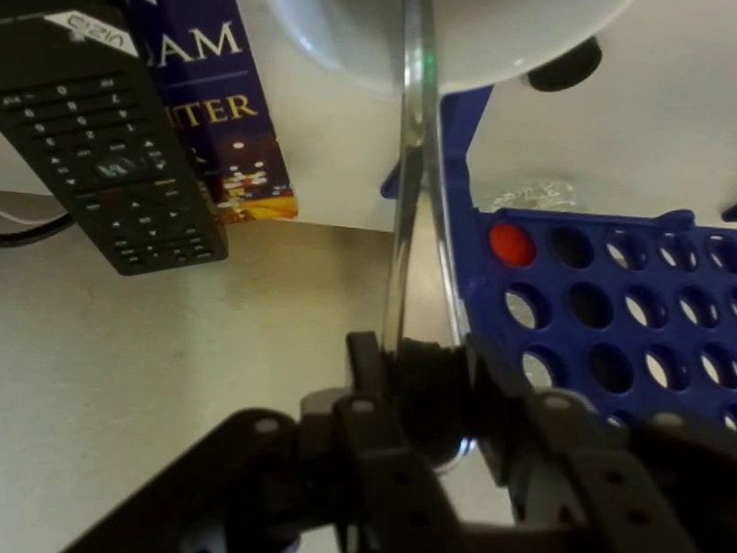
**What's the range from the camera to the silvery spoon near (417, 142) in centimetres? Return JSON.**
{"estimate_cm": 15.6}

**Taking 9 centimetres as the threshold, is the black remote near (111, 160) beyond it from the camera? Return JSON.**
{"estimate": true}

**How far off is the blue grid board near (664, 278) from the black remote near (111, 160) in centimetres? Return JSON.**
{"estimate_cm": 27.4}

